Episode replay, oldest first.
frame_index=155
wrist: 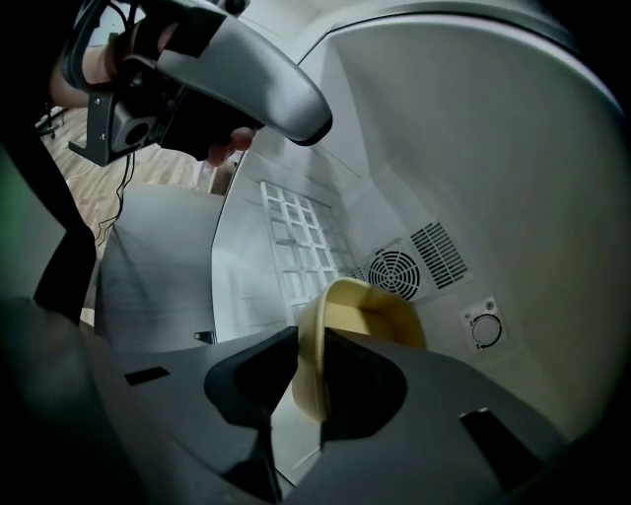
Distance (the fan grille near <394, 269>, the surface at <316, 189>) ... 7.3in.
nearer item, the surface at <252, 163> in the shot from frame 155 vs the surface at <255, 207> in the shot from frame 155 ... The surface at <252, 163> in the shot from frame 155.
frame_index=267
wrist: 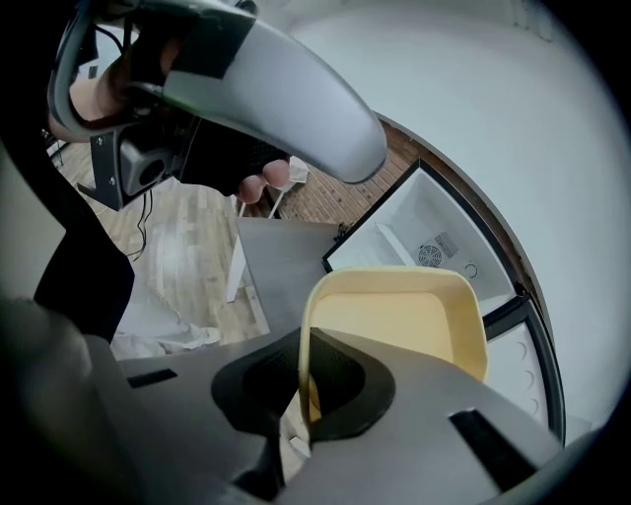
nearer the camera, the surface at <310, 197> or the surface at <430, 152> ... The surface at <430, 152>.
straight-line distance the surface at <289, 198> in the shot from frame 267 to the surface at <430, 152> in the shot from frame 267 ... 54.2in.
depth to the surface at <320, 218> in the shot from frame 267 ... 51.0in.
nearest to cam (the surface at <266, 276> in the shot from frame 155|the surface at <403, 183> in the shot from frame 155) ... The surface at <403, 183> in the shot from frame 155.
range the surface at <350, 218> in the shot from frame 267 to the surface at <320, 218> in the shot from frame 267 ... 12.0in.
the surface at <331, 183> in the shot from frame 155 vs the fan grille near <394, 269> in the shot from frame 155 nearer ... The fan grille near <394, 269> in the shot from frame 155.
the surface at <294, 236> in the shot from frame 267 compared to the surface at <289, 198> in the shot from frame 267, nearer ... The surface at <294, 236> in the shot from frame 267.
